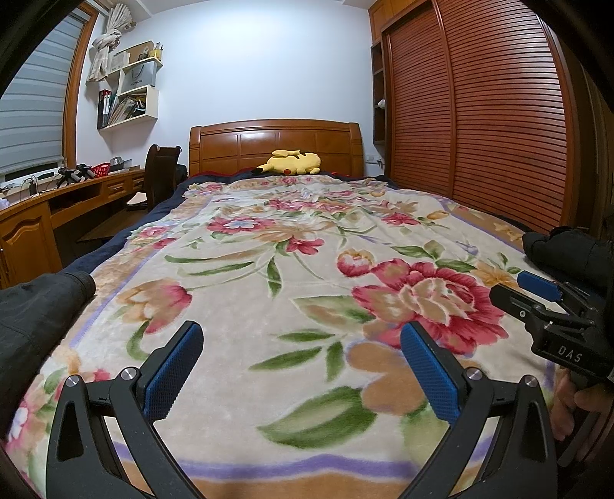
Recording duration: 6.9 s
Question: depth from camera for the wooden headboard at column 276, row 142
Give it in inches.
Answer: 67.3 inches

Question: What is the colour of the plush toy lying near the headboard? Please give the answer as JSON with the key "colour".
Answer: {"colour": "yellow"}

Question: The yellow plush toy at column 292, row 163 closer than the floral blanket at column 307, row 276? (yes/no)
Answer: no

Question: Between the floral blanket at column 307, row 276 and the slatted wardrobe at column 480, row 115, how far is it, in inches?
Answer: 43.0 inches

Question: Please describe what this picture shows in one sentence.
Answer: The picture shows a bedroom viewed past the black jaws of a gripper, with a large bed under a flower-patterned blanket, a wooden desk on the left and a wooden wardrobe with slatted doors on the right.

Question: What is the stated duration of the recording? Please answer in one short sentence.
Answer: The stated duration of the recording is 6.9 s.

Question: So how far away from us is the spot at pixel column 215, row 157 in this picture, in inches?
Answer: 65.5 inches

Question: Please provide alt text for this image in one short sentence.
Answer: A gripper is held above a bed with a floral blanket in a bedroom.

